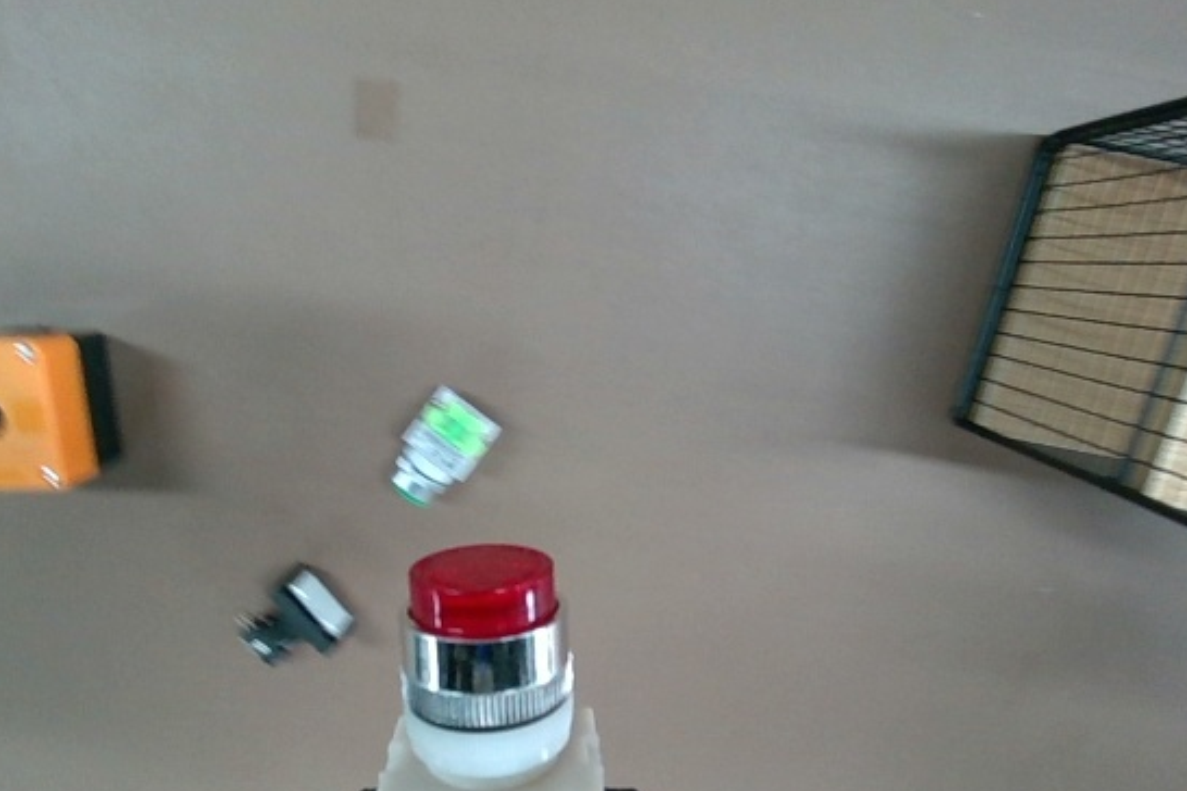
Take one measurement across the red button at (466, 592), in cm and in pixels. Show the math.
Actual size ≈ 2.2 cm
Opposite edges: (411, 592), (555, 592)
Apparent size = 555 - 411 = 144 px
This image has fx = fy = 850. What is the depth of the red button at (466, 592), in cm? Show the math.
Distance from the camera = focal length * actual size / apparent size = 850 * 2.2 / 144 = 13.0 cm
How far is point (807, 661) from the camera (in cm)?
53.5
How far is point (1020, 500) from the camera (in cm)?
50.3
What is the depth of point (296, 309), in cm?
47.4
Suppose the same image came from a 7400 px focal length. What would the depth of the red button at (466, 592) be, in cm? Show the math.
Distance from the camera = focal length * actual size / apparent size = 7400 * 2.2 / 144 = 113.1 cm
